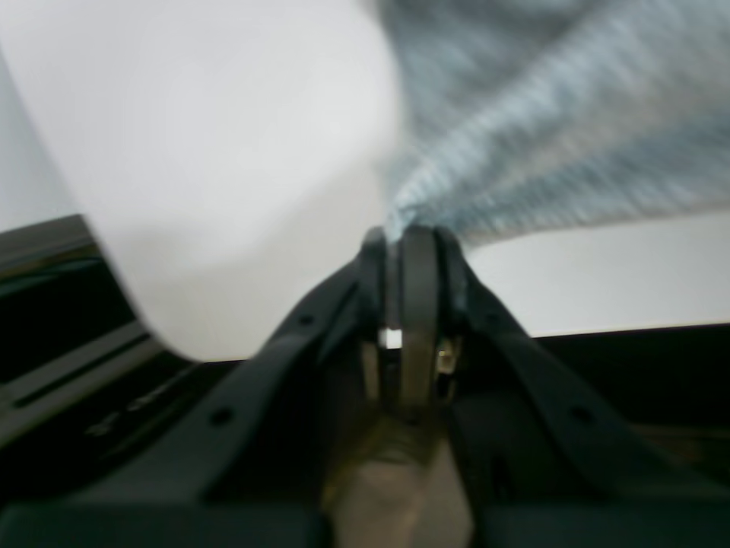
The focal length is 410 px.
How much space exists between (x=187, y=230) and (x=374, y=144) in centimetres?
15.6

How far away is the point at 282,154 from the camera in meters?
0.240

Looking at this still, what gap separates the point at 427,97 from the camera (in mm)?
184

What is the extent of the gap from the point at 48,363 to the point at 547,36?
959mm

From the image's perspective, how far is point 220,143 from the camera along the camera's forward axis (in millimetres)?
258

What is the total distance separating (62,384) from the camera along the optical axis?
0.803 meters

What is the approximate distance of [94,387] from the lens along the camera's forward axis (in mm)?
859

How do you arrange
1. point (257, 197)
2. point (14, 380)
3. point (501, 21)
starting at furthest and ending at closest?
point (14, 380) > point (257, 197) > point (501, 21)

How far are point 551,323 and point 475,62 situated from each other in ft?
0.382

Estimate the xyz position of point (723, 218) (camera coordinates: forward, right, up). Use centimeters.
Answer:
(12.9, 12.2, 1.9)

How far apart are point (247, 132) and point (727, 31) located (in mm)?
220

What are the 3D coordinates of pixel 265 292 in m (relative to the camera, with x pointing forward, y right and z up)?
(0.286, -0.066, -0.013)

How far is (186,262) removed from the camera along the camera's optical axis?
1.007 ft

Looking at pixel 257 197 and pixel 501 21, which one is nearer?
pixel 501 21

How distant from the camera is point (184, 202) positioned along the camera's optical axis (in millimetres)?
288

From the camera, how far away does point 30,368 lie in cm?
79.0

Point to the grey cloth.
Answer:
(595,115)

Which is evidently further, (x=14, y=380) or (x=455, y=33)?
(x=14, y=380)
